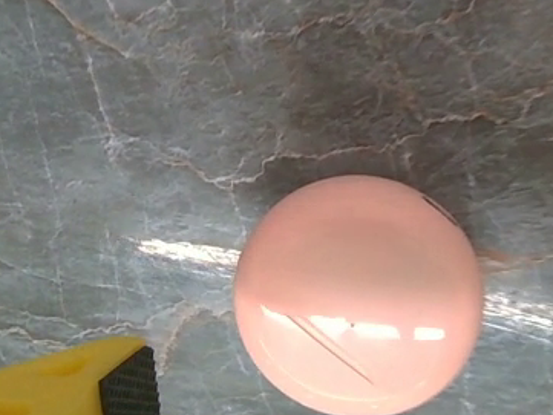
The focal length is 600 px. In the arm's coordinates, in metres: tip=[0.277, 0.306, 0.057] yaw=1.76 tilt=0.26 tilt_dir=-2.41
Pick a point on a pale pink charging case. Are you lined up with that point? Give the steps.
Pale pink charging case: at (359, 285)
Going straight down, the gripper lands at: (373, 317)
Offset right in the picture ≈ -0.002 m
Offset up in the picture ≈ 0.005 m
Picture right, in the arm's axes = (cos(yaw), sin(yaw)) = (cos(1.76), sin(1.76)) = (-0.188, 0.982)
Picture up, in the arm's axes = (-sin(yaw), cos(yaw)) = (-0.982, -0.188)
Move = offset right * picture right + offset up * picture up = -0.002 * (-0.188, 0.982) + 0.005 * (-0.982, -0.188) = (-0.005, -0.003) m
New position = tip + move = (0.277, 0.306) + (-0.005, -0.003) = (0.272, 0.303) m
Distance to move = sqrt((-0.005)^2 + (-0.003)^2) = 0.006 m
Lined up (within 0.02 m)? 0.006 < 0.02, so yes
